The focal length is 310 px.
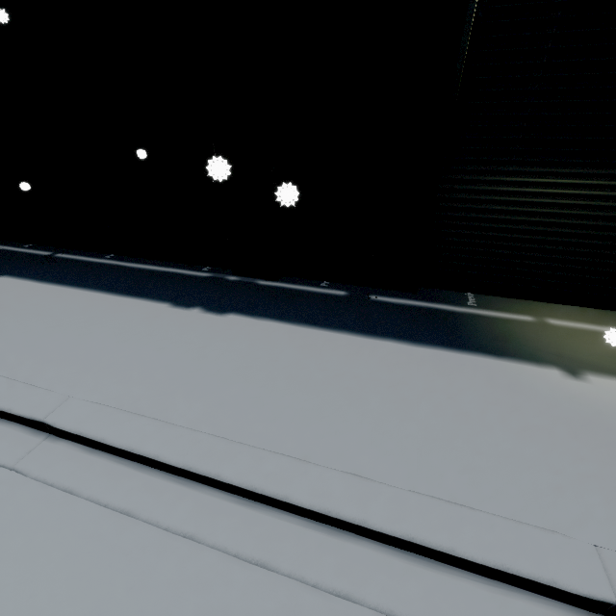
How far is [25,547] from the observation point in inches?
98.7

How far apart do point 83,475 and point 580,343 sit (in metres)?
6.18

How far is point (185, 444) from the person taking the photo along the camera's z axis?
2.94 meters

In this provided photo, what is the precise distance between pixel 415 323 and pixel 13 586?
16.0 feet

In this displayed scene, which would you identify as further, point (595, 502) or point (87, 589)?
point (595, 502)

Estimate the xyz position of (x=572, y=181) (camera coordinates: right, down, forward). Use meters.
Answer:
(3.69, -1.77, 4.30)

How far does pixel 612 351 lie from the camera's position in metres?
4.11

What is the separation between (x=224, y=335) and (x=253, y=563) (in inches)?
108

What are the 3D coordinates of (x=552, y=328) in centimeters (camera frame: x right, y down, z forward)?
(364, 31, 458)

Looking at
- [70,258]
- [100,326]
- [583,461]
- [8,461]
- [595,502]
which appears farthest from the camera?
[70,258]

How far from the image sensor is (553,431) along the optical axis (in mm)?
3094

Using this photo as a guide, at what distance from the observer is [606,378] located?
3.70 m

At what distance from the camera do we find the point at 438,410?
3318mm

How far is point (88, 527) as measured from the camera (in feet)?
8.63

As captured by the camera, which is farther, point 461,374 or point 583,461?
point 461,374

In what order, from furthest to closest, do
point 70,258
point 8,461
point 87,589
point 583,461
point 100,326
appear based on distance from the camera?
point 70,258 > point 100,326 > point 8,461 > point 583,461 > point 87,589

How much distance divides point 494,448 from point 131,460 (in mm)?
3542

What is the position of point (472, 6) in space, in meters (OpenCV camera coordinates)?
(1.86, -3.43, 3.50)

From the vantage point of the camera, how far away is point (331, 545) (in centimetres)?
244

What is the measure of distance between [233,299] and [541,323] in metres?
4.90

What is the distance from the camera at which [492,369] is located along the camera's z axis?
12.6 ft

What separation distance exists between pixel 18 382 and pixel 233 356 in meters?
2.50

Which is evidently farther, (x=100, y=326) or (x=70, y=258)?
(x=70, y=258)
